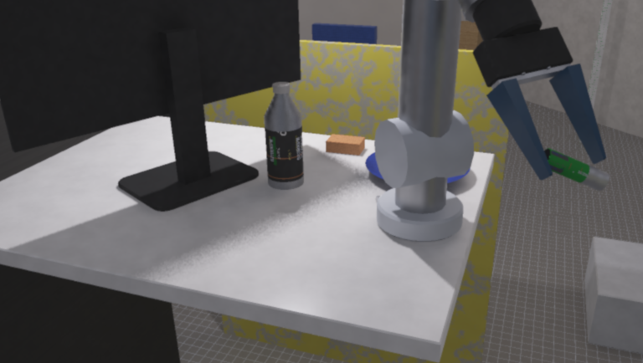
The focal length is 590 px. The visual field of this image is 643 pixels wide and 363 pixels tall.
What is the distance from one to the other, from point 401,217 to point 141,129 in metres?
0.75

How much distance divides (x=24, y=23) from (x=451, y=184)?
732 mm

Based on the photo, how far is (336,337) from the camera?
2.399 feet

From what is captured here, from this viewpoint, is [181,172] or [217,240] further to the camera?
[181,172]

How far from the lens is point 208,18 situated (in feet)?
3.39

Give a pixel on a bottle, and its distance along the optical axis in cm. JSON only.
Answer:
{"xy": [284, 140], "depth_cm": 102.6}

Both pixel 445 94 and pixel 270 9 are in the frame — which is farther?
pixel 270 9

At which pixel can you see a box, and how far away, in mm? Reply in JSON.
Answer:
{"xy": [345, 145], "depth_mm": 1207}

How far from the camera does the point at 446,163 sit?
85.8 centimetres

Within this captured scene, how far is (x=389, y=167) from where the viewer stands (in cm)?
88.4

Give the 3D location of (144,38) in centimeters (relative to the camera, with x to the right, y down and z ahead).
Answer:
(-28.7, -23.3, 96.2)

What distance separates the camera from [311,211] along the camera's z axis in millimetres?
987

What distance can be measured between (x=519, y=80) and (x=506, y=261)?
79.80 inches

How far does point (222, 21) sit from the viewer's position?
1054 millimetres

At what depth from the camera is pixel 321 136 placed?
1314 millimetres

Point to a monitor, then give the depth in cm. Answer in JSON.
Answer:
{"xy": [138, 63], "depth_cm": 96.8}

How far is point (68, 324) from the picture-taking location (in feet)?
4.42

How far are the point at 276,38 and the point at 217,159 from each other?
26.5cm

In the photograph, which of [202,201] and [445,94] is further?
[202,201]

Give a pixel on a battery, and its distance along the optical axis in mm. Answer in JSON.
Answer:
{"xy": [577, 170], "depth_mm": 602}

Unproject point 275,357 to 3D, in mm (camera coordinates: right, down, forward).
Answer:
(-154, 596, 2002)
